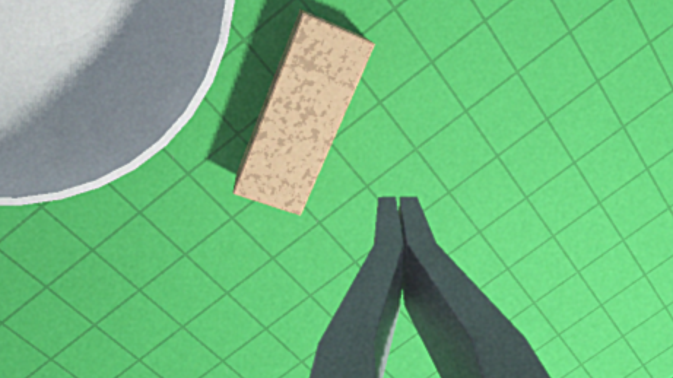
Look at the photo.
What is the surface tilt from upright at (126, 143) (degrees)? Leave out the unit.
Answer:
22
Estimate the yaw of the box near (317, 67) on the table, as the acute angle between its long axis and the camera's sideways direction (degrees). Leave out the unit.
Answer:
67
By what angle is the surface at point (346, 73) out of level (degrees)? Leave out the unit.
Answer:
0
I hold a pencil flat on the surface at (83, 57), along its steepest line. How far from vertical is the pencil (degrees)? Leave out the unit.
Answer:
81
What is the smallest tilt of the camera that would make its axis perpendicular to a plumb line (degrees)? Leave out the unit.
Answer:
66
